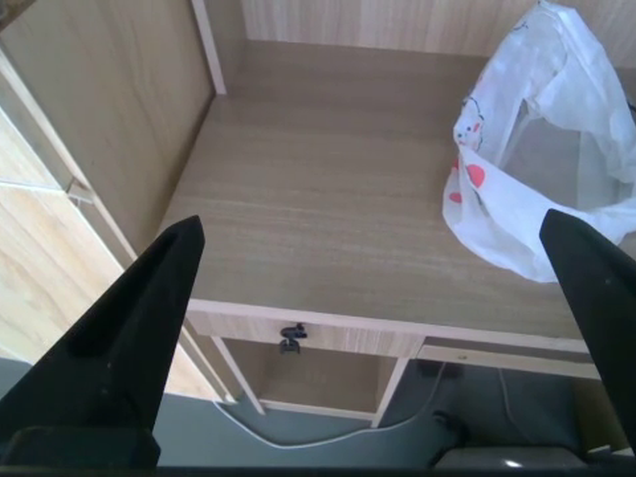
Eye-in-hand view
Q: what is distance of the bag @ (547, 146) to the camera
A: 58.2 cm.
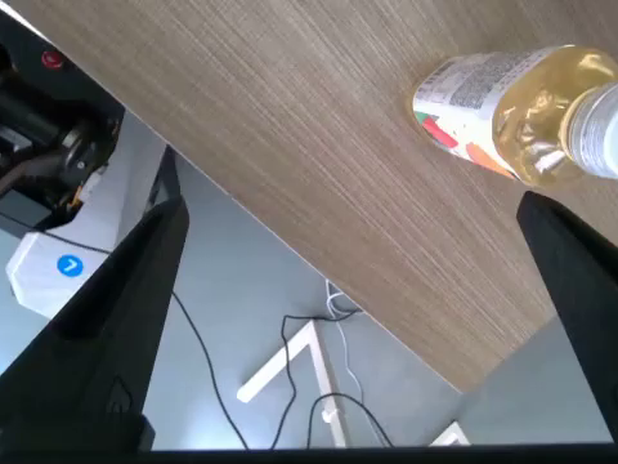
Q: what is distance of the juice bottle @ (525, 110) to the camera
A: 19.3 cm.
